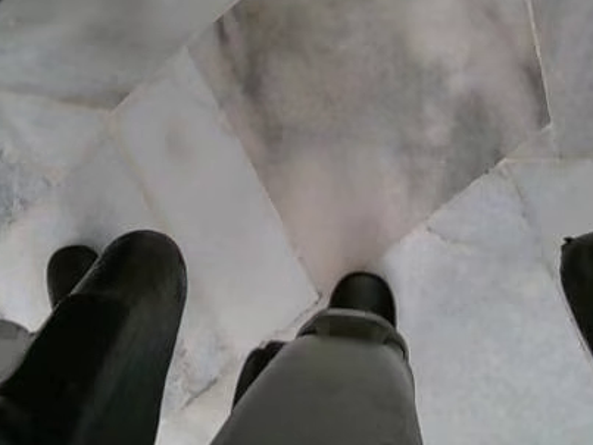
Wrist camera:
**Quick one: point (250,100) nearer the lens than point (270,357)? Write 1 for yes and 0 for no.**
0

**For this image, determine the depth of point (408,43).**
About 619 mm.

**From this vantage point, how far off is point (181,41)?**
About 645 mm.

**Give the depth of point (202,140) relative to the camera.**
About 644 mm.

